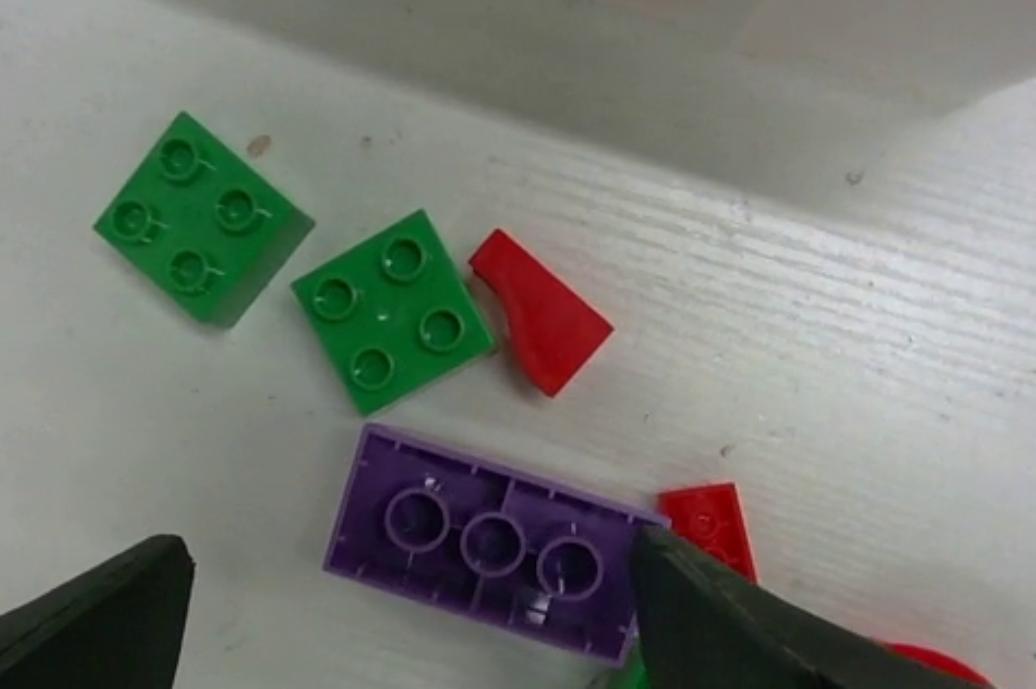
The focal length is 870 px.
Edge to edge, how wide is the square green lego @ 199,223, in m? 0.034 meters
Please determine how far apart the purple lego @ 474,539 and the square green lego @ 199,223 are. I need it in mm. 86 millimeters
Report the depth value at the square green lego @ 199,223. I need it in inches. 7.0 inches
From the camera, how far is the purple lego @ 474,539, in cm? 17.7 centimeters
